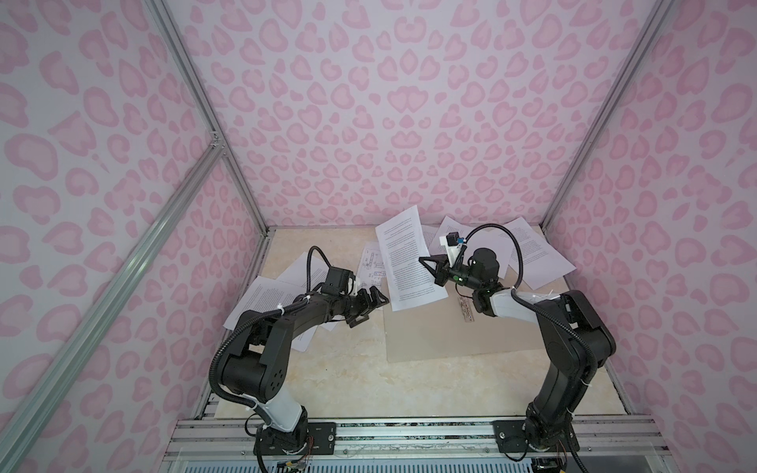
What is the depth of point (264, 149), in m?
0.999
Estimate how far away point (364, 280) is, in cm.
106.7
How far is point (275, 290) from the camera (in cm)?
104.0
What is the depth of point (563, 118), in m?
0.925
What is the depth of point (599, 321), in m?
0.520
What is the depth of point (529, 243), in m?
1.168
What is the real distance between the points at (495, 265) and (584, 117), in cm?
60.6
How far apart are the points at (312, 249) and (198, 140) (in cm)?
48.8
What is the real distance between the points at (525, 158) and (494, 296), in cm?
58.6
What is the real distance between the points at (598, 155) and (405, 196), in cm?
65.1
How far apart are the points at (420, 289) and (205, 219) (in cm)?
69.7
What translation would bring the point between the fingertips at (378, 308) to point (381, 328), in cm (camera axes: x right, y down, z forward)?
0.8, 6.6, 1.9
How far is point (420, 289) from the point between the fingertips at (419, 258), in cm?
9.5
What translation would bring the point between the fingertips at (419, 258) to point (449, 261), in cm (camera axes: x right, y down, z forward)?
7.4, 0.6, -7.8
